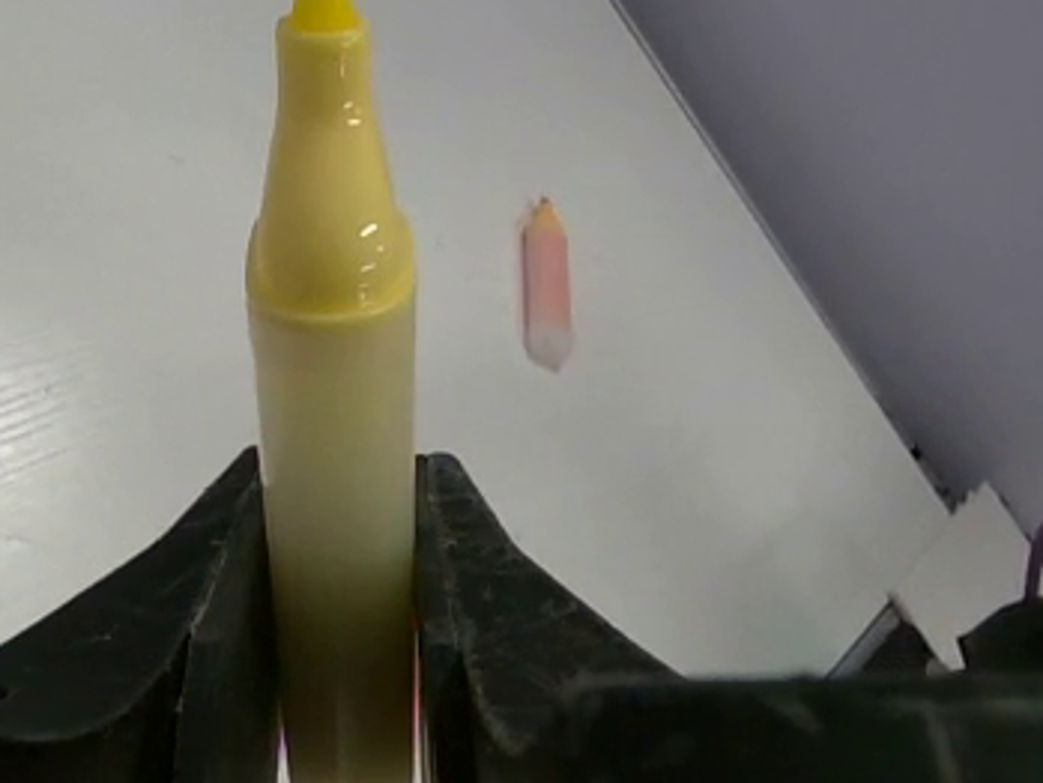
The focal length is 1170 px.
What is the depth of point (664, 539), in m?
0.564
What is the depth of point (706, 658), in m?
0.541
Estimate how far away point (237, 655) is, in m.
0.082
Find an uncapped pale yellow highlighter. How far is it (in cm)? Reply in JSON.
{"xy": [330, 479], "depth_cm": 10.4}
